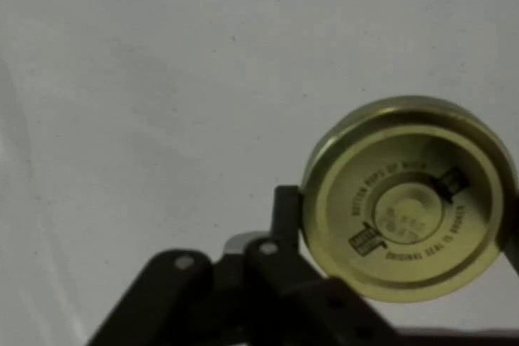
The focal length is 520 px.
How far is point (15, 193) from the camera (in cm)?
29.9
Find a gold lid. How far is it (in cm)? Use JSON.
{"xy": [409, 185], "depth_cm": 14.9}
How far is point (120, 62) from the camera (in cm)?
26.5
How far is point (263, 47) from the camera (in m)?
0.260
